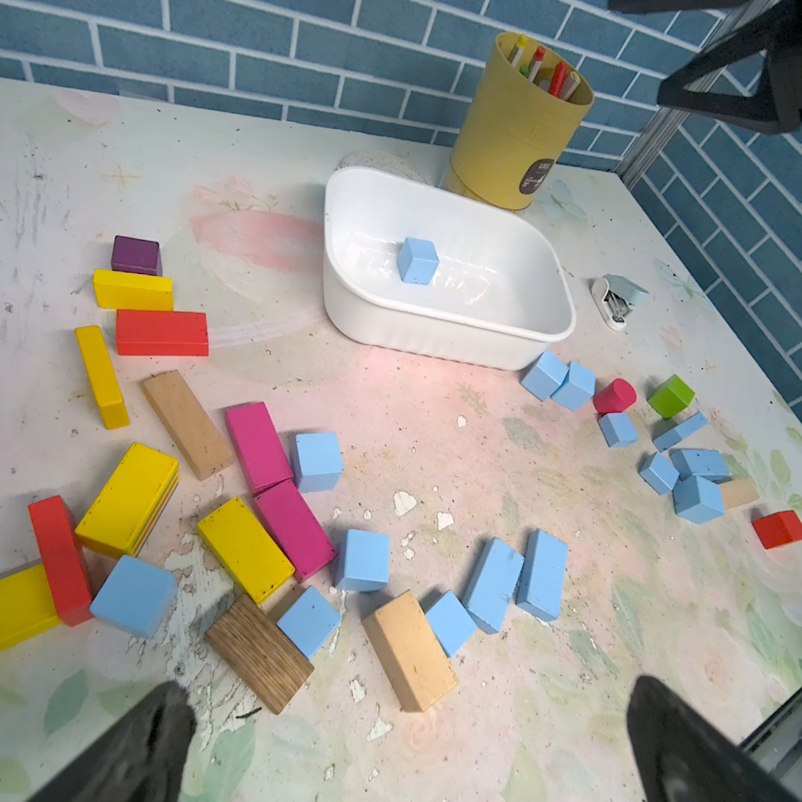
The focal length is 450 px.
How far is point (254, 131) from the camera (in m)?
0.49
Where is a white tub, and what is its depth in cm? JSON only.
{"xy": [490, 277], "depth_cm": 51.4}
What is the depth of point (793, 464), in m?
0.58
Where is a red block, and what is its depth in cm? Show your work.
Location: (49, 513)
Endpoints: (46, 498), (80, 623)
Apparent span = √((80 − 46)² + (623 − 498)²) = 130 px
True span ≈ 6.4 cm
Depth = focal length × true span / apparent span = 450 × 6.4 / 130 = 22.2 cm
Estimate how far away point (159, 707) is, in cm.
8.6
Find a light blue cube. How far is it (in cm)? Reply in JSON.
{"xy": [134, 599], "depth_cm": 23.4}
